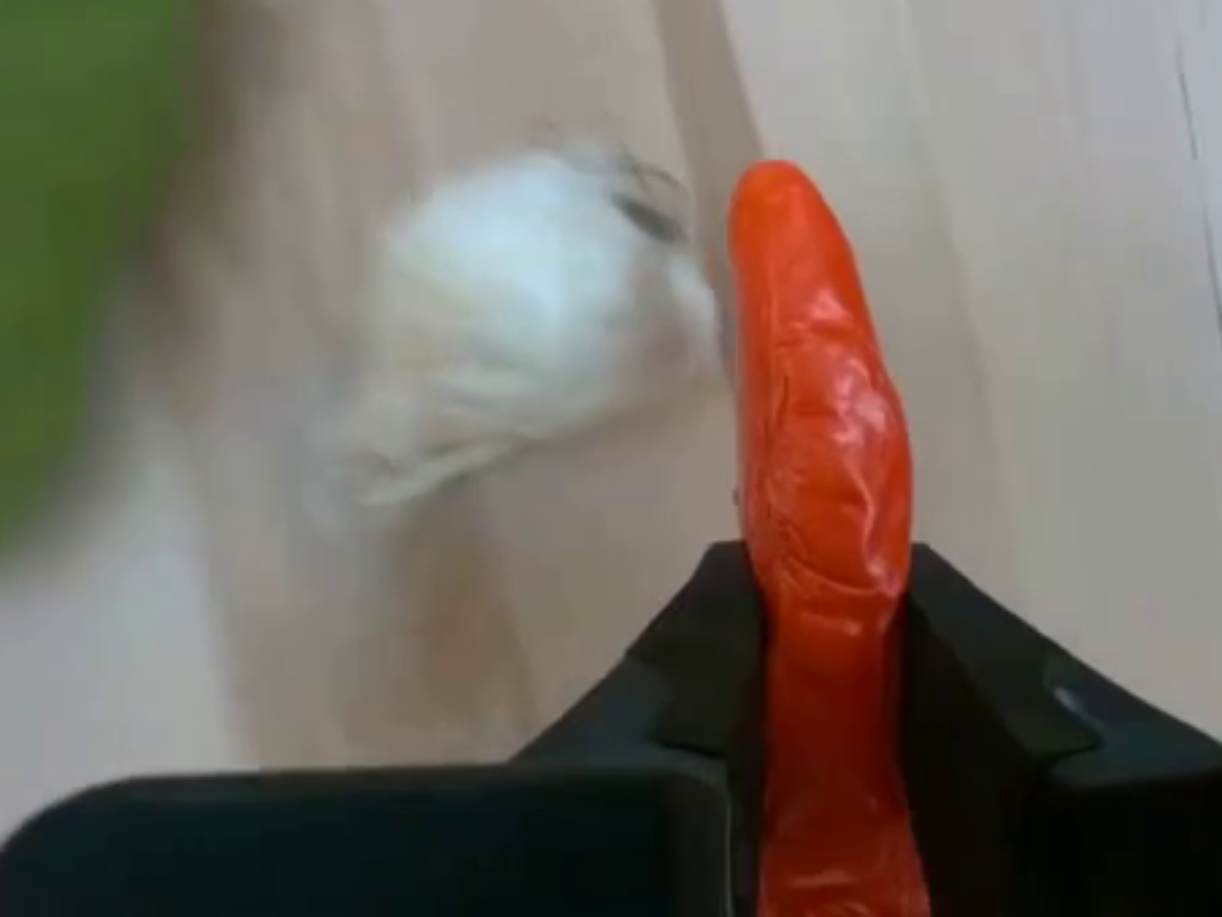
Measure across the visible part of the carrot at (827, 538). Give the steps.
Real size: about 1.6 cm
Edges: (747, 542), (909, 535)
Size in the image = sqrt((909 - 747)^2 + (542 - 535)^2) = 162 px
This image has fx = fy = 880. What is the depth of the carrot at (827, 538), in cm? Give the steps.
Depth = focal length * real size / size in the image = 880 * 1.6 / 162 = 8.7 cm
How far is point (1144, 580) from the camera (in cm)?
15.6
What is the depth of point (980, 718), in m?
0.068
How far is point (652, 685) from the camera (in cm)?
7.0
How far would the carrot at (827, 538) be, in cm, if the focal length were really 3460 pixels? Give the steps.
Depth = focal length * real size / size in the image = 3460 * 1.6 / 162 = 34.2 cm
